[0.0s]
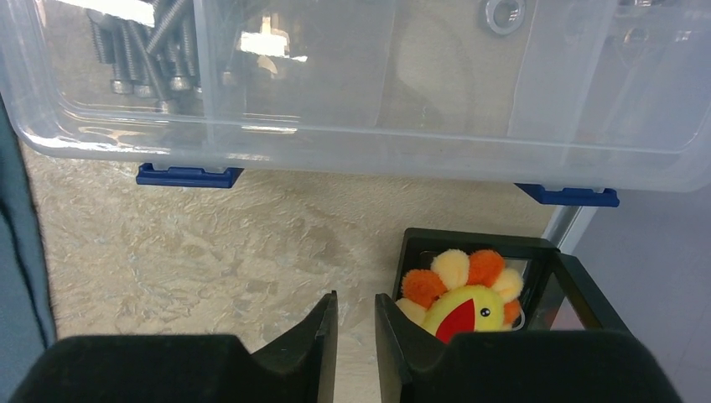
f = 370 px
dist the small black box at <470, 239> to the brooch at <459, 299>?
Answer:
roughly 2.7 centimetres
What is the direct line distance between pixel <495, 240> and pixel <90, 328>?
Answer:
roughly 19.7 centimetres
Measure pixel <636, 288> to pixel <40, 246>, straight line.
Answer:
roughly 25.4 centimetres
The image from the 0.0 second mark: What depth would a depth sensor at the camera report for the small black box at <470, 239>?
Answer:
roughly 16.0 centimetres
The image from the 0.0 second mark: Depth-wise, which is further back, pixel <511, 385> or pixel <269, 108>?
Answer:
pixel <269, 108>
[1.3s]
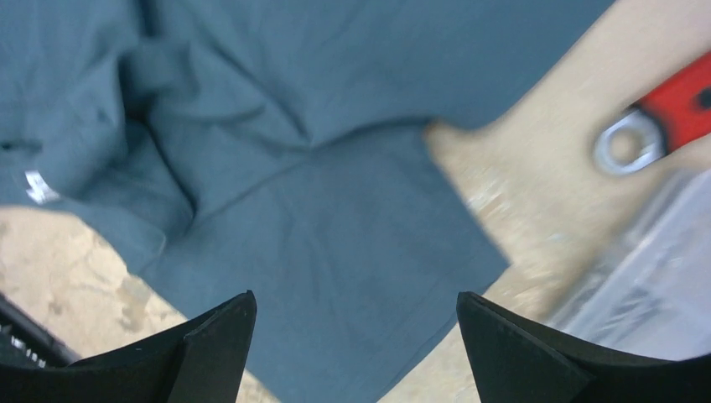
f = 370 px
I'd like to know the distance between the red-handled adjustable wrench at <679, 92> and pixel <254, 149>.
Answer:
roughly 23.2 centimetres
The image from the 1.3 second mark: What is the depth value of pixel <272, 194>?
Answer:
roughly 23.4 centimetres
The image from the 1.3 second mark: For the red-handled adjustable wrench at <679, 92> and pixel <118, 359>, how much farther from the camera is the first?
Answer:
roughly 10.9 centimetres
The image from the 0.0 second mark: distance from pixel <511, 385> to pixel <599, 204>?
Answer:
roughly 10.2 centimetres
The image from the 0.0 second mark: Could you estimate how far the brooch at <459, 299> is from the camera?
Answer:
roughly 14.9 centimetres
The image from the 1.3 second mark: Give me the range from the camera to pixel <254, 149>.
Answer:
roughly 22.3 centimetres
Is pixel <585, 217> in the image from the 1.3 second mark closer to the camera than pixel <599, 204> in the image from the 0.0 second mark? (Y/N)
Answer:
N
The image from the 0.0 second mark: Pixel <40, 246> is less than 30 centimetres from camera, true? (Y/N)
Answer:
Y
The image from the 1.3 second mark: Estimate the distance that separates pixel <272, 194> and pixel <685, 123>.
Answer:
roughly 23.1 centimetres
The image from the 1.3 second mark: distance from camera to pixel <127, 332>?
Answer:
roughly 28.2 centimetres
